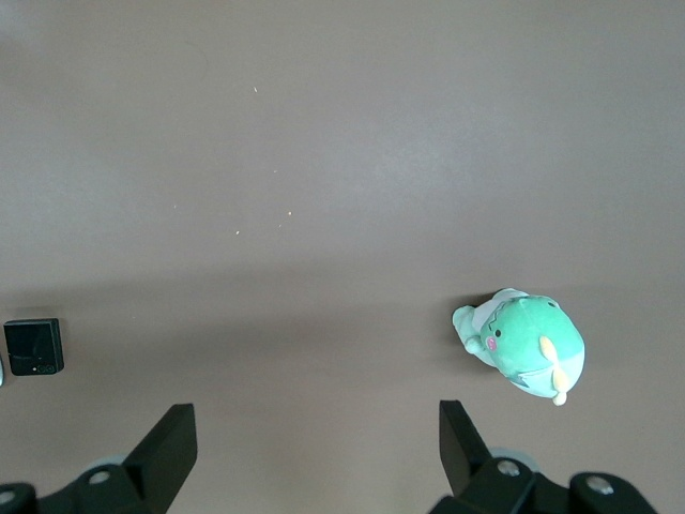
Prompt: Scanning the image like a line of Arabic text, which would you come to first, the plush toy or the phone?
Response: the plush toy

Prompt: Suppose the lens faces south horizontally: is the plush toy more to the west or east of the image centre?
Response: west

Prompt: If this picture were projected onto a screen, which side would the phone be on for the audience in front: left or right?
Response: left

